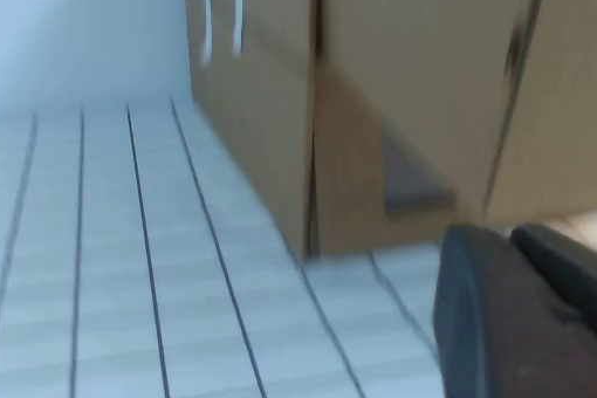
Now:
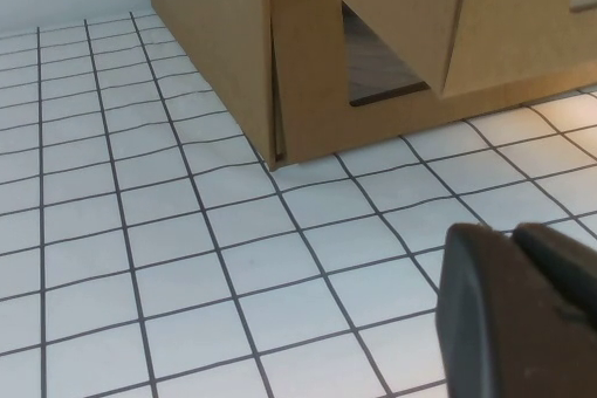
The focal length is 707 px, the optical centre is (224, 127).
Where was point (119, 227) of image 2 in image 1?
[151, 306]
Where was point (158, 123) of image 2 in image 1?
[193, 207]
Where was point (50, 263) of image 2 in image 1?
[82, 334]
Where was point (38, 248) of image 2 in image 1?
[70, 319]
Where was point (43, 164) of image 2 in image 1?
[81, 239]
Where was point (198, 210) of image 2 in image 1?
[228, 295]
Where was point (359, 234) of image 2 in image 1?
[387, 333]
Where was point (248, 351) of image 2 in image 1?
out of view
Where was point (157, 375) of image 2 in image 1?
out of view
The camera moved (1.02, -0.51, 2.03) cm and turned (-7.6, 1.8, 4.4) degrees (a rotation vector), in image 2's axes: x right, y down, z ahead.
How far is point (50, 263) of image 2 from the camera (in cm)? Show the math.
Same point in image 1: (82, 334)
Lens distortion: small
Corrected for the turn = (82, 334) rotated by (7.6, -1.8, -4.4) degrees = (76, 247)
Parallax in x = 76 − 50 = 26 px
Pixels from centre = 76 − 224 = -148 px
Depth = (focal length × move right − pixels from centre × move ahead) ÷ parallax = (707 × 1.02 − (-148) × 2.03) ÷ 26 = (721.14 − (-300.44)) ÷ 26 = 1021.58 ÷ 26 = 39.3 cm
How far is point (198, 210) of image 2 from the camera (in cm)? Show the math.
Same point in image 1: (228, 295)
Lens distortion: small
Corrected for the turn = (228, 295) rotated by (7.6, -1.8, -4.4) degrees = (215, 199)
Parallax in x = 215 − 198 = 17 px
Pixels from centre = 215 − 224 = -9 px
Depth = (focal length × move right − pixels from centre × move ahead) ÷ parallax = (707 × 1.02 − (-9) × 2.03) ÷ 17 = (721.14 − (-18.27)) ÷ 17 = 739.41 ÷ 17 = 43.5 cm
